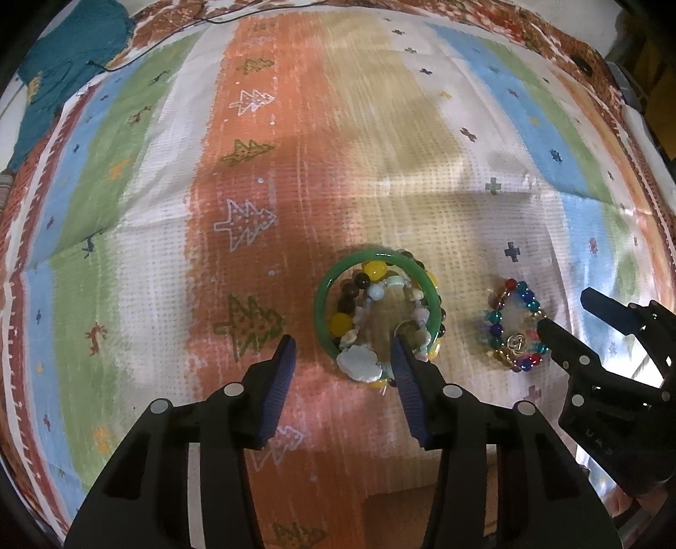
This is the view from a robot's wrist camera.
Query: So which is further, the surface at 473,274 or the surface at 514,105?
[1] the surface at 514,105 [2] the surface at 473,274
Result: 1
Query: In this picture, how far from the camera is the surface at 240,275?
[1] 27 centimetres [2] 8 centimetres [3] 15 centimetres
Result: 3
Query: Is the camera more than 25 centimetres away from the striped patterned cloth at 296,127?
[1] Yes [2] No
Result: 2
